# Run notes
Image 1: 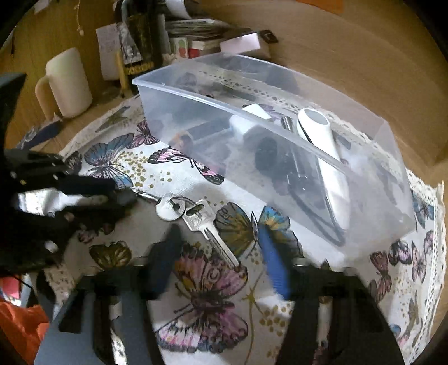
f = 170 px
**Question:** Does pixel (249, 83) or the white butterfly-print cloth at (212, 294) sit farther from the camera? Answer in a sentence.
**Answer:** Pixel (249, 83) is deeper.

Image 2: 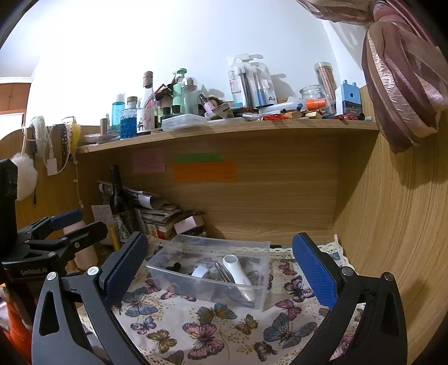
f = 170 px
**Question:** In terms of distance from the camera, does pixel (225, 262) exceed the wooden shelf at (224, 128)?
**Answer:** Yep

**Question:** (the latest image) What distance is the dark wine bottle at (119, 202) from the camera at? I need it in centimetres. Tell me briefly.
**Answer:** About 42.1 cm.

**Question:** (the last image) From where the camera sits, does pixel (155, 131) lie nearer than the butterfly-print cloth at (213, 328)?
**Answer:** Nope

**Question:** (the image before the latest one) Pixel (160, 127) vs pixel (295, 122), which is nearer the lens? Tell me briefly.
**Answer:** Pixel (160, 127), it seems.

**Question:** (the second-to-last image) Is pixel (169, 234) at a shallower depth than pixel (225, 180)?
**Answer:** Yep

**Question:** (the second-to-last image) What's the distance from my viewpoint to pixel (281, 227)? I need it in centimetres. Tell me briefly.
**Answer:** Approximately 13.1 cm.

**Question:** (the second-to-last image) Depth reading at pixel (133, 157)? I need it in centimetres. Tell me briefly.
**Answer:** Roughly 17.0 cm from the viewpoint.

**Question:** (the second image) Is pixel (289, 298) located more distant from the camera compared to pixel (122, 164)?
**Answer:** Nope

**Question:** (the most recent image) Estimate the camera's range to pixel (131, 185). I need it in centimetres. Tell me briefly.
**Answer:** Close to 61.8 cm.

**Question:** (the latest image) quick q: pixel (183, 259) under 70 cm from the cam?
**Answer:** Yep

